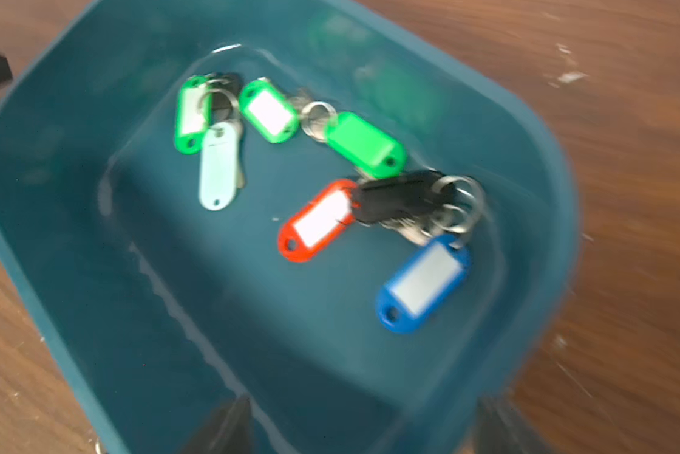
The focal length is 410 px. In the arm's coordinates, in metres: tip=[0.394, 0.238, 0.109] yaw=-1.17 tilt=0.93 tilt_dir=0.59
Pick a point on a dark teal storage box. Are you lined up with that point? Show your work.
Dark teal storage box: at (175, 313)
Where the gripper would land, going straight down: (396, 413)
Error right in the picture ~ -0.113 m
Error up in the picture ~ 0.041 m
Picture right, in the arm's axes = (cos(yaw), sin(yaw)) = (cos(-1.17), sin(-1.17)) = (0.390, -0.921)
Picture up, in the arm's axes = (-sin(yaw), cos(yaw)) = (0.921, 0.390)
Move = error right * picture right + error up * picture up = -0.113 * (0.390, -0.921) + 0.041 * (0.921, 0.390) = (-0.006, 0.120) m
New position = tip + move = (0.394, 0.238) + (-0.006, 0.120) = (0.388, 0.358) m
Distance to move = sqrt((-0.006)**2 + 0.120**2) = 0.120 m
Lined up (within 0.02 m)? 0.120 >= 0.02, so no
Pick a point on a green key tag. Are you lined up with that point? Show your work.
Green key tag: at (268, 110)
Where the gripper would land, going straight down: (396, 413)
Error right in the picture ~ -0.064 m
Error up in the picture ~ 0.142 m
Picture right, in the arm's axes = (cos(yaw), sin(yaw)) = (cos(-1.17), sin(-1.17)) = (0.390, -0.921)
Picture up, in the arm's axes = (-sin(yaw), cos(yaw)) = (0.921, 0.390)
Move = error right * picture right + error up * picture up = -0.064 * (0.390, -0.921) + 0.142 * (0.921, 0.390) = (0.106, 0.114) m
New position = tip + move = (0.394, 0.238) + (0.106, 0.114) = (0.500, 0.352) m
Distance to move = sqrt(0.106**2 + 0.114**2) = 0.156 m
Lined up (within 0.02 m)? 0.156 >= 0.02, so no
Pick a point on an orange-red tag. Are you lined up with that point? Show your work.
Orange-red tag: at (320, 222)
Where the gripper would land, going straight down: (396, 413)
Error right in the picture ~ -0.033 m
Error up in the picture ~ 0.079 m
Picture right, in the arm's axes = (cos(yaw), sin(yaw)) = (cos(-1.17), sin(-1.17)) = (0.390, -0.921)
Picture up, in the arm's axes = (-sin(yaw), cos(yaw)) = (0.921, 0.390)
Move = error right * picture right + error up * picture up = -0.033 * (0.390, -0.921) + 0.079 * (0.921, 0.390) = (0.060, 0.061) m
New position = tip + move = (0.394, 0.238) + (0.060, 0.061) = (0.454, 0.299) m
Distance to move = sqrt(0.060**2 + 0.061**2) = 0.086 m
Lined up (within 0.02 m)? 0.086 >= 0.02, so no
